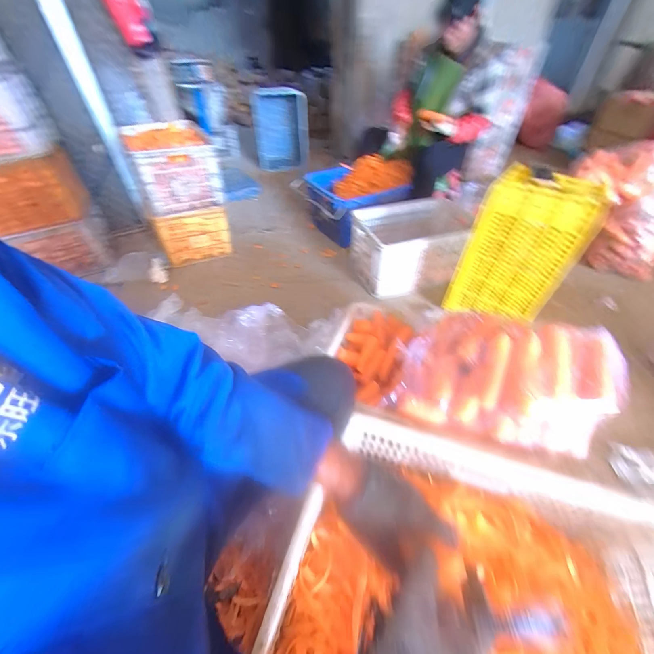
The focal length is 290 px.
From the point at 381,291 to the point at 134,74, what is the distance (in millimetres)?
1728

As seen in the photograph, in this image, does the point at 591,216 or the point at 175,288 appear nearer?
the point at 591,216

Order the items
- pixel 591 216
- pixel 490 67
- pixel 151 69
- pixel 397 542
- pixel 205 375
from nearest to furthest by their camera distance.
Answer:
pixel 397 542, pixel 205 375, pixel 591 216, pixel 490 67, pixel 151 69

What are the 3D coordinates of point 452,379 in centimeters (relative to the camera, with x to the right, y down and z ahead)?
(26.6, 11.1, 61.5)

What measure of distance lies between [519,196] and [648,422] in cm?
100.0

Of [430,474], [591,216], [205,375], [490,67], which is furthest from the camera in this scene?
[490,67]

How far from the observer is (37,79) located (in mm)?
1452

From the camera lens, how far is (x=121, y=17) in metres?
1.333

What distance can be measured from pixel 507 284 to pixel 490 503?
79.7cm

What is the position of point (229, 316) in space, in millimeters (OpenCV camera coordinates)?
(-337, -37, 1000)

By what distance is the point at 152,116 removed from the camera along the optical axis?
1.645 meters

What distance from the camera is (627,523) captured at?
0.502 m

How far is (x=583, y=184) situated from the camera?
966 millimetres

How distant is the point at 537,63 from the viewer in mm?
1879

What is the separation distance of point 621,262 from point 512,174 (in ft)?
2.793

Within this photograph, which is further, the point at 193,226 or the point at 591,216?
the point at 193,226

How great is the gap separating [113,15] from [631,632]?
8.509ft

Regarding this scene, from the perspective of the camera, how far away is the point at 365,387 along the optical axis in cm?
80.2

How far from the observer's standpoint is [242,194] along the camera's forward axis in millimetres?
2062

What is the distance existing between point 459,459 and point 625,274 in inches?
61.05

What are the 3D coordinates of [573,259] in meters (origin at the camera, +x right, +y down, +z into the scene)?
(0.763, -0.209, 0.899)

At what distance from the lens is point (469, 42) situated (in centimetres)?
134.8

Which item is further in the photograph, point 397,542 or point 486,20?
point 486,20
